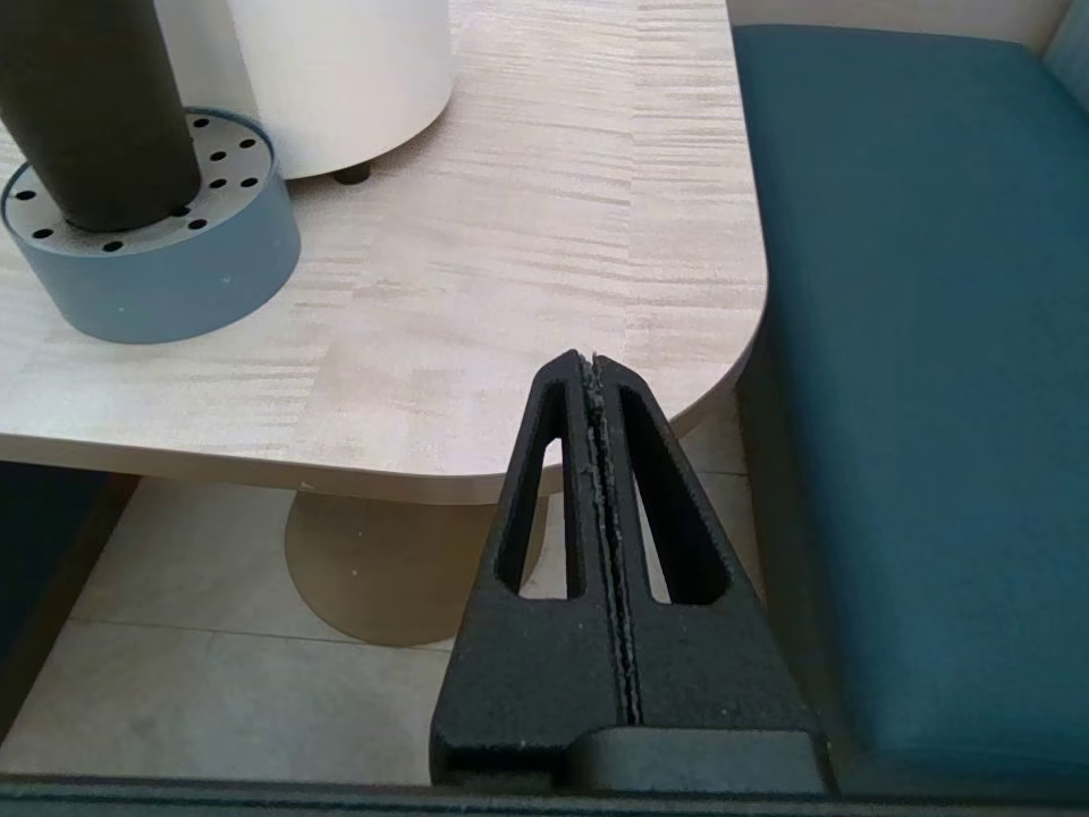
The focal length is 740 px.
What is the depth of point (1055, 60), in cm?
115.1
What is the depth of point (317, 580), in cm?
111.8
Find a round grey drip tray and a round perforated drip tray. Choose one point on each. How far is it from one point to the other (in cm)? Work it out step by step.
Round grey drip tray: at (160, 281), depth ~ 31.1 cm
Round perforated drip tray: at (236, 160), depth ~ 34.4 cm
Difference across the image ~ 6.6 cm
Depth difference = 34.4 - 31.1 = 3.3 cm
Distance = sqrt(difference across the image**2 + depth difference**2) = sqrt(6.6**2 + 3.3**2) = 7.4 cm
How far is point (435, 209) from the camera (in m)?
0.398
